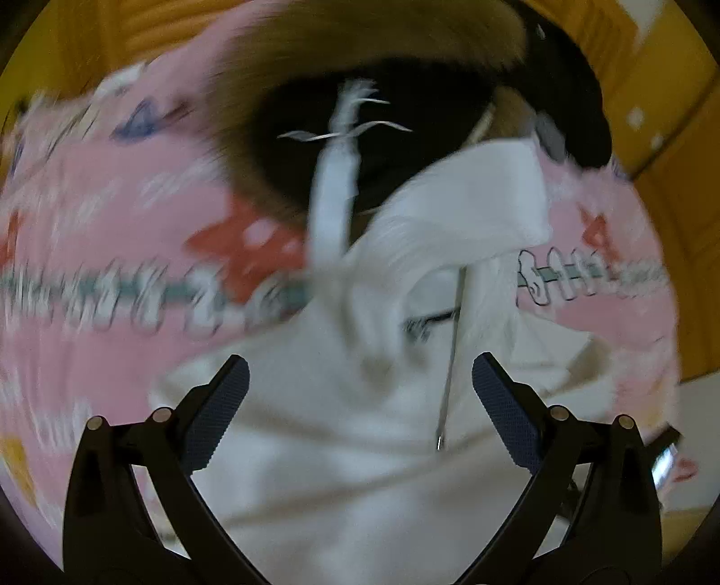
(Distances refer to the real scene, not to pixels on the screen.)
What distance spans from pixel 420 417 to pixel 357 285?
122 mm

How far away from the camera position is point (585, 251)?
1.109ft

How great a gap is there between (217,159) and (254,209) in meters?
0.096

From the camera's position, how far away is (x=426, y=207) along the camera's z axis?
0.208 meters

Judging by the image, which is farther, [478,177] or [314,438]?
[478,177]

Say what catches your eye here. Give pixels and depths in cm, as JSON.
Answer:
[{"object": "dark fur-trimmed coat", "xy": [369, 54], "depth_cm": 18.4}, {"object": "white hoodie", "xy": [342, 450], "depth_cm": 19.0}, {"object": "drawstring", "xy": [453, 348], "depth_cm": 22.9}]

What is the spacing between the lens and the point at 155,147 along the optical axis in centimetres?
26.5

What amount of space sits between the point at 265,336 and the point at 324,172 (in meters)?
0.147

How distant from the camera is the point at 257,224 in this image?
257 mm

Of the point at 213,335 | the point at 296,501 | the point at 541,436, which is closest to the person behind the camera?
the point at 541,436

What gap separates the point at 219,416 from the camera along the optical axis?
0.257 ft

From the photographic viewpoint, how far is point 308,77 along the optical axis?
0.187 m

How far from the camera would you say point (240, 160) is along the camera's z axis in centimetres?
22.3

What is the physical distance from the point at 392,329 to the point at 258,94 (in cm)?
21.6

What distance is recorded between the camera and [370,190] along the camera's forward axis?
0.797ft

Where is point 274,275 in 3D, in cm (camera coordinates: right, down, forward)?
(-7.9, -0.4, 24.1)

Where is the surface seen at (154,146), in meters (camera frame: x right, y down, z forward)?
(-0.283, -0.183, 0.265)

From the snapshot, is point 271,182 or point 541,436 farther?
point 271,182
